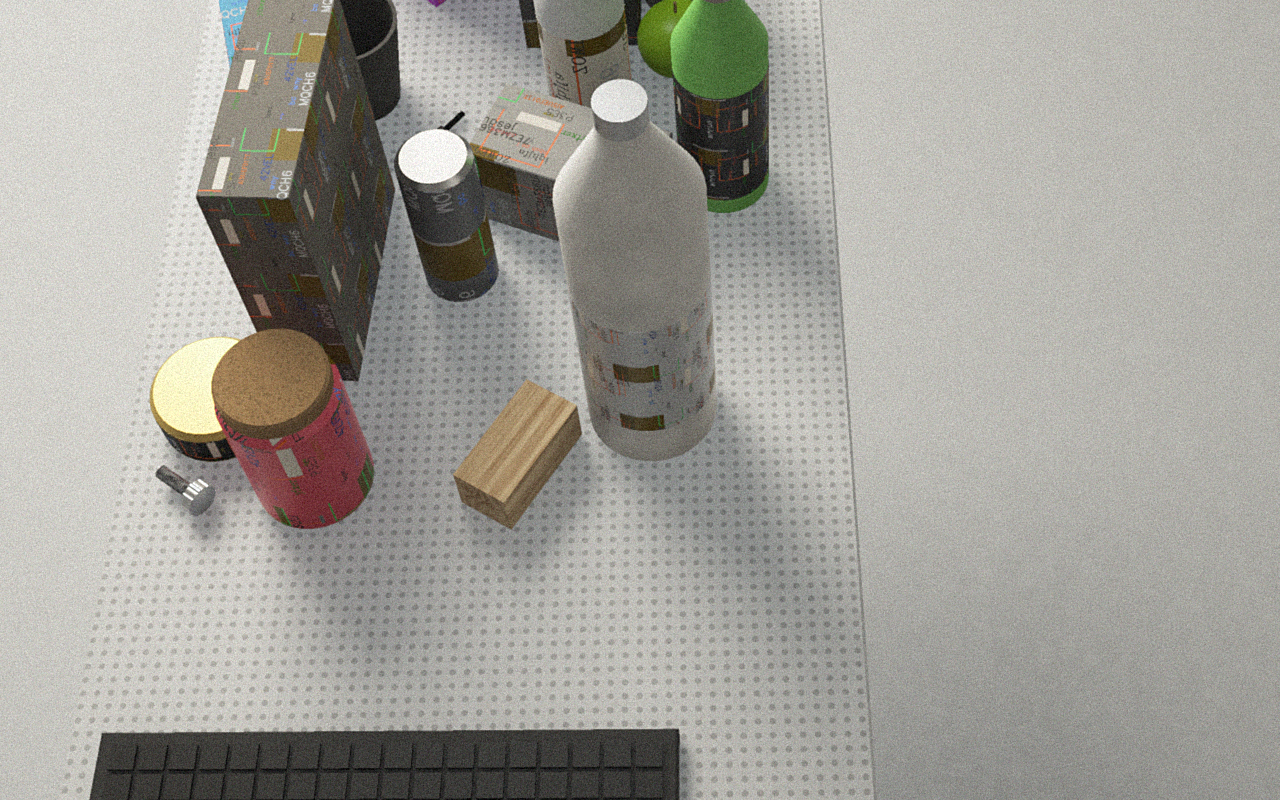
If I'm looking through this camera, how far away is the bolt at pixel [191, 493]?
A: 0.549 metres
B: 1.137 metres
B
Which of the spot at [551, 229] and the box at pixel [299, 178] is at the front, depth-wise?
A: the box at pixel [299, 178]
B: the spot at [551, 229]
A
Please report the distance between the lens and the can at pixel [447, 214].
A: 1.144 metres
B: 2.340 metres
C: 4.784 metres
D: 0.559 metres
A
Of the two, the spot at [6, 793] and the spot at [160, 463], which is closest to the camera?
A: the spot at [6, 793]
B: the spot at [160, 463]
B
